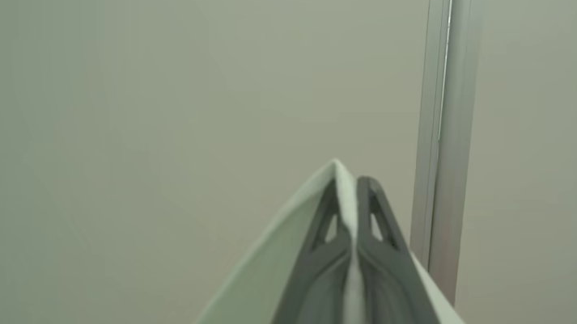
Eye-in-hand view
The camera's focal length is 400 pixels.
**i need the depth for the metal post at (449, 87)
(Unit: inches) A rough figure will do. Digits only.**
19

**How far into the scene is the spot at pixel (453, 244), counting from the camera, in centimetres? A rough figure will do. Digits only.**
49

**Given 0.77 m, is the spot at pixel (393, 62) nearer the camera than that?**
Yes

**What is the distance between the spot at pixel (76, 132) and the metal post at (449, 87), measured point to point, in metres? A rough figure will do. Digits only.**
0.42

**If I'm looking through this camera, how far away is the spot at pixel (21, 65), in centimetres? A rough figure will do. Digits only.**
43

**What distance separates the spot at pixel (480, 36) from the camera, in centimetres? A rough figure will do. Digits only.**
47

